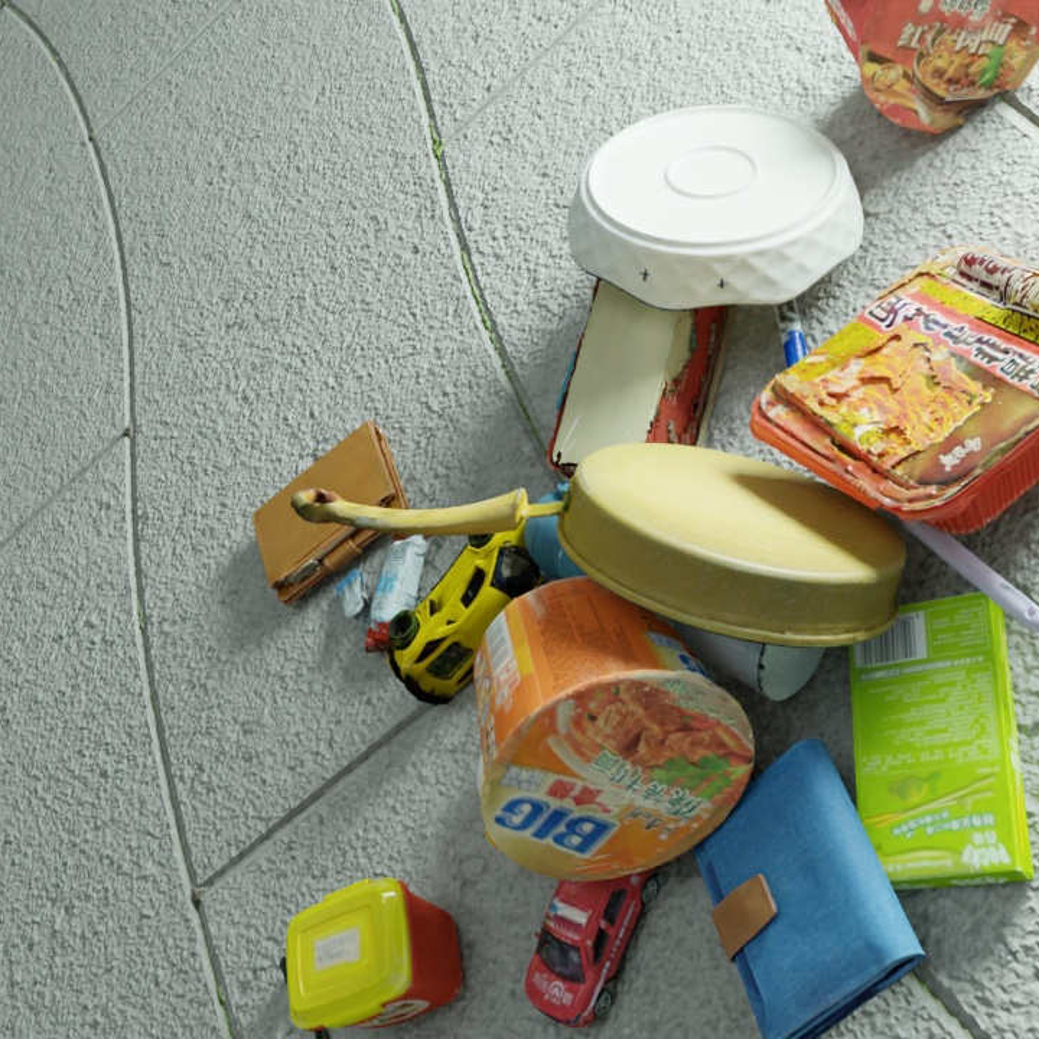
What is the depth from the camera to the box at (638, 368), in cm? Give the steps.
Opposite edges: (610, 284), (566, 477)
True size across the line of sight ≈ 13.6 cm
Size in pixels = √((610 - 566)² + (477 - 284)²) = 198 px
Focal length ≈ 1320 px
Depth = focal length · true size / size in pixels = 1320 · 13.6 / 198 = 90.7 cm
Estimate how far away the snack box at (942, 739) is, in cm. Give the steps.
Opposite edges: (921, 602), (955, 886)
True size across the line of sight ≈ 15.6 cm
Size in pixels = √((955 - 921)² + (886 - 602)²) = 286 px
Depth = focal length · true size / size in pixels = 1320 · 15.6 / 286 = 72.0 cm
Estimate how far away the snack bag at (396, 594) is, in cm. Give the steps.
Opposite edges: (414, 534), (379, 652)
True size across the line of sight ≈ 9.2 cm
Size in pixels = √((414 - 379)² + (652 - 534)²) = 123 px
Depth = focal length · true size / size in pixels = 1320 · 9.2 / 123 = 98.7 cm
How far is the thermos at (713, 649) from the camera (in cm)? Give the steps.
Opposite edges: (529, 519), (799, 691)
True size across the line of sight ≈ 20.2 cm
Size in pixels = √((799 - 529)² + (691 - 519)²) = 320 px
Depth = focal length · true size / size in pixels = 1320 · 20.2 / 320 = 83.3 cm
